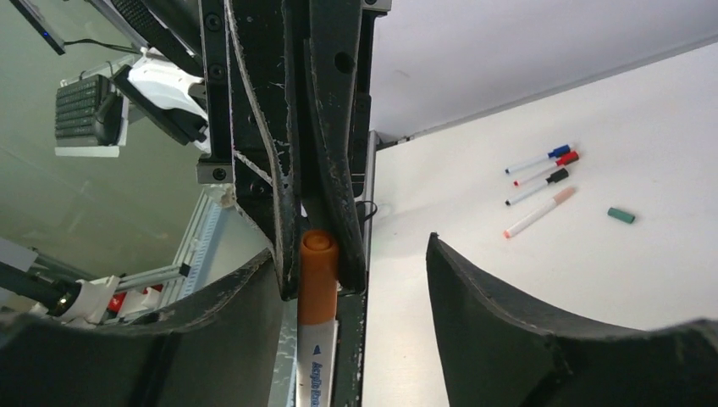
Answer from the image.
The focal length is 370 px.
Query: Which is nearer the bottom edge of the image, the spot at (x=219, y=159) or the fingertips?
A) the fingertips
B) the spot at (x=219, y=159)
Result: A
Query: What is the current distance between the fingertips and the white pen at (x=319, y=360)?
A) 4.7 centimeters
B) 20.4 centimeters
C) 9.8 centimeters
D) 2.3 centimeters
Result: A
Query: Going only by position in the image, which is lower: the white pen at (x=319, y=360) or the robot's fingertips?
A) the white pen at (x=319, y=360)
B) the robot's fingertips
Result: A
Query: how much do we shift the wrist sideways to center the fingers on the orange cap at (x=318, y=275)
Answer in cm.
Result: 1.1 centimeters to the left
